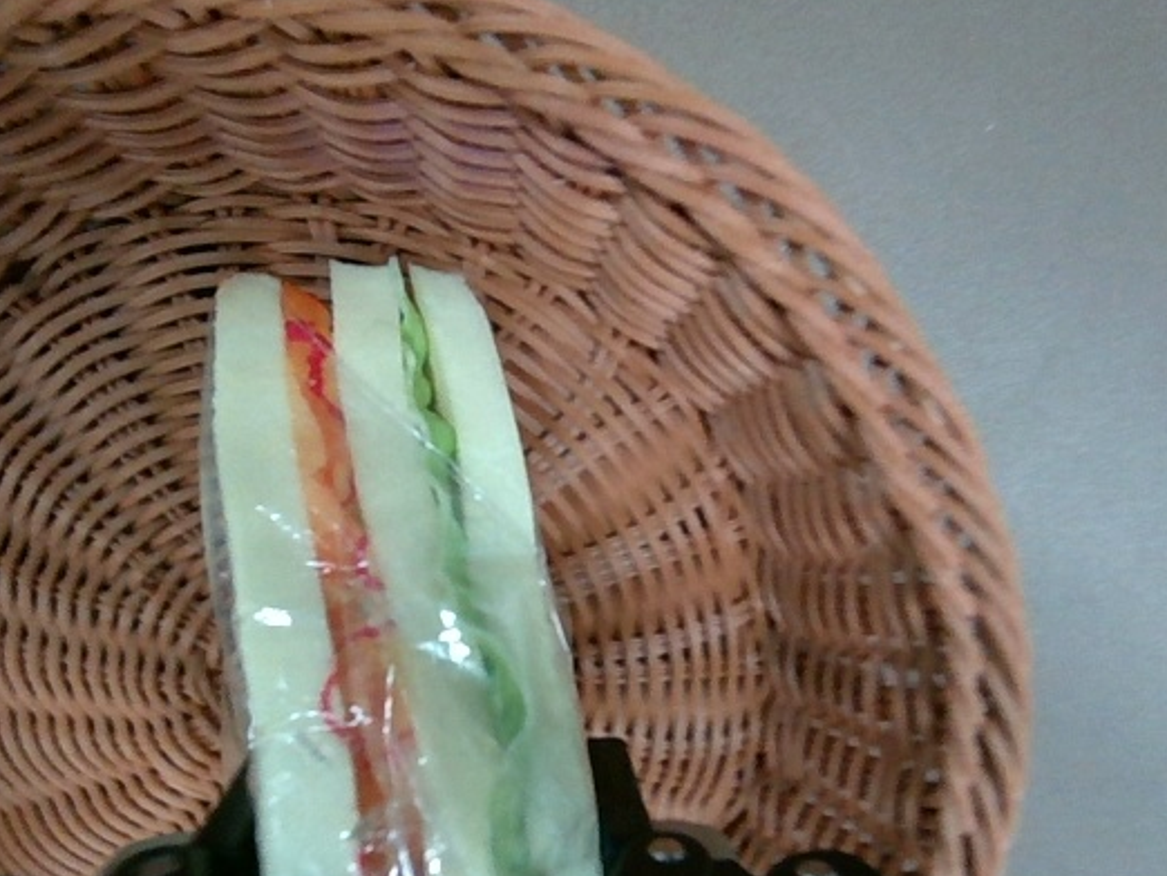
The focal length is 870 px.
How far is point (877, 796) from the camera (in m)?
0.18
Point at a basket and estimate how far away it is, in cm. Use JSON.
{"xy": [95, 128], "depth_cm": 15.8}
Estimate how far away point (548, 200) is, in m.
0.15
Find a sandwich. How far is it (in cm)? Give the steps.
Location: (403, 682)
Endpoints: (228, 664), (556, 618)
Size in pixels = sqrt((556 - 228)^2 + (664 - 618)^2) = 331 px
Actual size ≈ 5.0 cm
Distance = focal length * actual size / size in pixels = 870 * 5.0 / 331 = 13.1 cm
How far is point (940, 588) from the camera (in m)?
0.15
